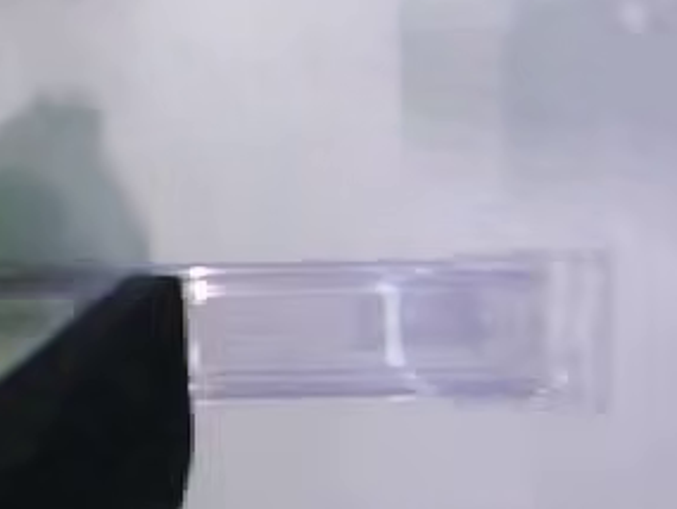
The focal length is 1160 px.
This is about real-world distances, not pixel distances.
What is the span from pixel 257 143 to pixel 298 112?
0.041 feet

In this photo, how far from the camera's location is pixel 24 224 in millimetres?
291

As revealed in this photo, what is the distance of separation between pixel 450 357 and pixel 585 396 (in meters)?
0.035

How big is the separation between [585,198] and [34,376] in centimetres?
19.3

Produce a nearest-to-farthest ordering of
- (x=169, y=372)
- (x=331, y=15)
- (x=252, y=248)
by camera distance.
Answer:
(x=169, y=372) → (x=331, y=15) → (x=252, y=248)

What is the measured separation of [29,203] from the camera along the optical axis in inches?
11.39

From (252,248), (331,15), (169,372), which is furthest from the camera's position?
(252,248)

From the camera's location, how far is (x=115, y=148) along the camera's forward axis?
0.927 ft

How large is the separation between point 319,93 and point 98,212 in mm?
61

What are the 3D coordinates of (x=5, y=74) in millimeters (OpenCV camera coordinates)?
(-78, -43, 280)

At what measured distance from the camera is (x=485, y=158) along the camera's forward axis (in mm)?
273

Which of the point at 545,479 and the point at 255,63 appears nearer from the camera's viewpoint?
the point at 255,63

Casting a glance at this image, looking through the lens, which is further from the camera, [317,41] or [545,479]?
[545,479]

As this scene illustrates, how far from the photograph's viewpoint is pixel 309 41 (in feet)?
0.882

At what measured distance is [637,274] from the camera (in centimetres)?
27.7

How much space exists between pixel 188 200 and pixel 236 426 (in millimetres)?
59

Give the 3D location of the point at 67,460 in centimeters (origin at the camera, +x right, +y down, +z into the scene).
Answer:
(-2.0, 1.5, 9.5)

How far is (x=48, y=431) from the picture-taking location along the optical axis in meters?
0.092

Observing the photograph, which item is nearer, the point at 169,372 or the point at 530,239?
the point at 169,372

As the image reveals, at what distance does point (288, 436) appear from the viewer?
30.1cm

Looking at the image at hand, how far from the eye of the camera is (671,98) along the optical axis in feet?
0.861

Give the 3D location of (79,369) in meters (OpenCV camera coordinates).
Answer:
(-0.021, 0.009, 0.100)

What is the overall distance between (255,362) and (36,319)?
2.05 inches
